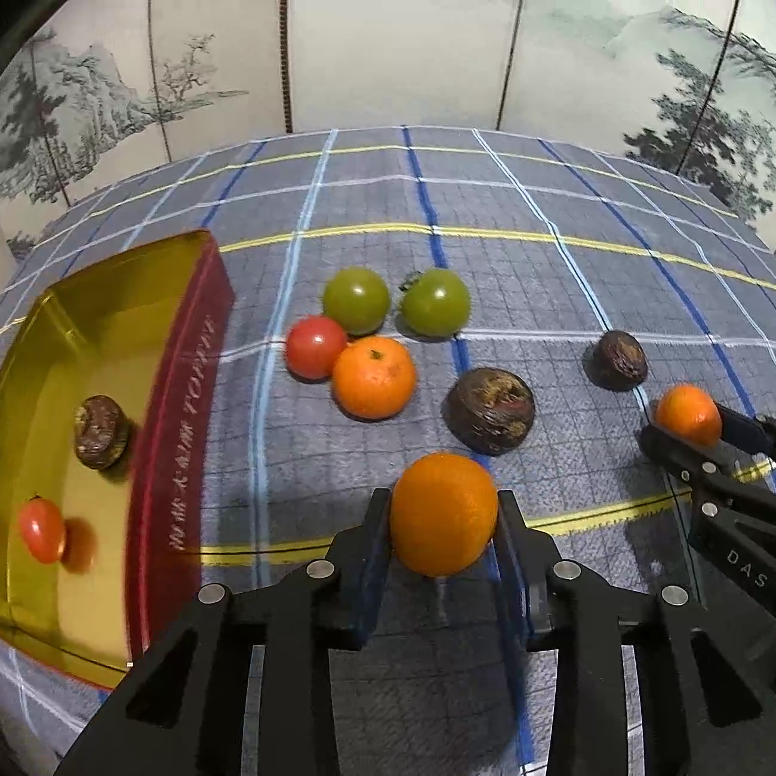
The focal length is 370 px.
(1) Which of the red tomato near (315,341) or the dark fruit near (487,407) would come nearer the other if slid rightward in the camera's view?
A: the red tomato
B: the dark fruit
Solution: A
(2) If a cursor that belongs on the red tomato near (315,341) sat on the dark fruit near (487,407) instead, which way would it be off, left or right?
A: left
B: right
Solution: B
